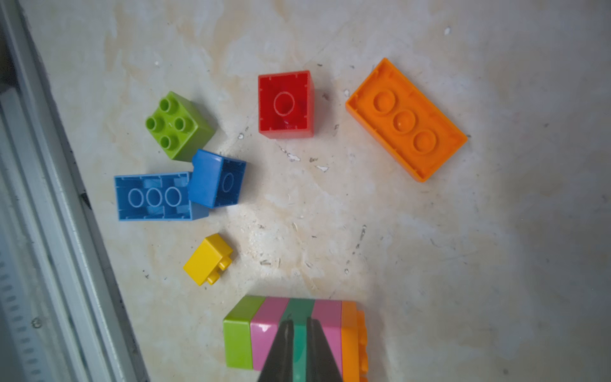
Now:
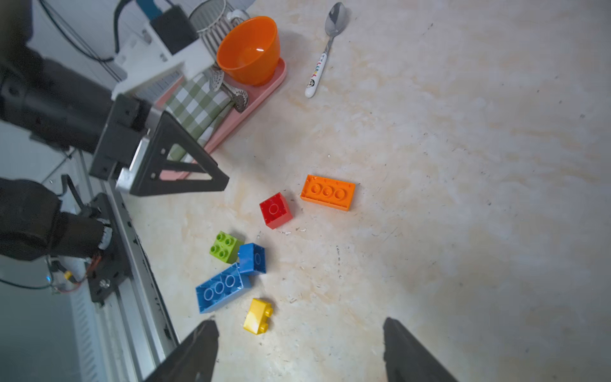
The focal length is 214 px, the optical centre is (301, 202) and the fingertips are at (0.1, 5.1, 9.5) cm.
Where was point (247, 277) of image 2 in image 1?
[201, 208]
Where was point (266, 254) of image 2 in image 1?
[247, 174]
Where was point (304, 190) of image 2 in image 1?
[360, 92]
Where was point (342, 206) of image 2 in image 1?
[414, 168]
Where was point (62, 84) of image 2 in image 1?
out of view
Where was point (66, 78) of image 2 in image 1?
out of view
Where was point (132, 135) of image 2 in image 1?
out of view
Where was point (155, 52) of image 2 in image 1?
out of view
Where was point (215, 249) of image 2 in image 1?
[156, 126]
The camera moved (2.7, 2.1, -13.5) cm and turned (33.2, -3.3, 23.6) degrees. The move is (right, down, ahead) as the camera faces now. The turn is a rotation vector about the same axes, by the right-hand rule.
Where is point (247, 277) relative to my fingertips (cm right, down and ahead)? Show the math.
Match in image 1: (201, 208)
Lens distortion: small
With the camera's turn undone = (201, 208) rotated by (-33.2, 3.3, -23.6) degrees = (233, 398)
Shift in y = 398 - 277 = 121 px
Pixels from centre = 398 - 202 = 196 px
Depth = (focal length * move down - pixels from centre * move ahead) / shift = (214 * 2.1 - 196 * (-13.5)) / 121 = (449.4 - (-2646)) / 121 = 3095.4 / 121 = 25.6 cm
Right of the camera: about -6.4 cm
Down from the camera: about 8.4 cm
From the fingertips = (right, down, depth) - fingertips = (-6.4, 8.4, 25.6) - (0.1, 5.1, 9.5) = (-6.5, 3.3, 16.1) cm
Between the fingers? no
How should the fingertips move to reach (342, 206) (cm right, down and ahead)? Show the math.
Match in image 1: (414, 168)
Lens distortion: small
With the camera's turn undone = (414, 168) rotated by (-33.2, 3.3, -23.6) degrees = (434, 245)
Shift in x = 434 - 342 = 92 px
Pixels from centre = 434 - 301 = 133 px
Depth = (focal length * move right - pixels from centre * move ahead) / shift = (214 * 2.7 - 133 * (-13.5)) / 92 = (577.8 - (-1795.5)) / 92 = 2373.3 / 92 = 25.8 cm
Right of the camera = (x - centre x) * depth / focal length = (342 - 301) * 25.8 / 214 = 4.9 cm
Down from the camera = (y - centre y) * depth / focal length = (206 - 202) * 25.8 / 214 = 0.5 cm
From the fingertips = (right, down, depth) - fingertips = (4.9, 0.5, 25.8) - (0.1, 5.1, 9.5) = (4.8, -4.6, 16.3) cm
Between the fingers? no
